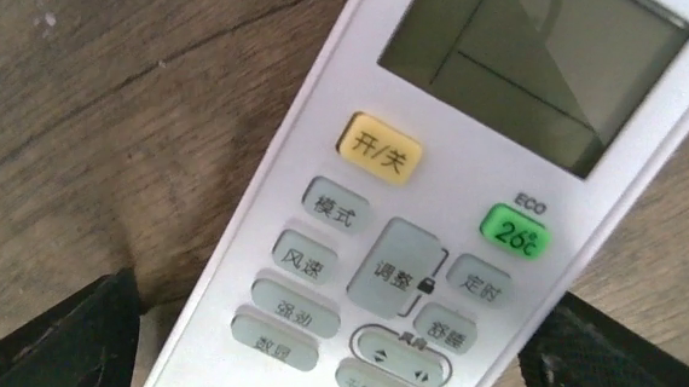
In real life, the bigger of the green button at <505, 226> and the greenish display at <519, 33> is the greenish display.
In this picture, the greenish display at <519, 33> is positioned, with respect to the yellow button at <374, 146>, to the right.
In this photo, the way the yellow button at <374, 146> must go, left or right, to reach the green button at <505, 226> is right.
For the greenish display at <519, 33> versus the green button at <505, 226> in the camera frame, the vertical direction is up.
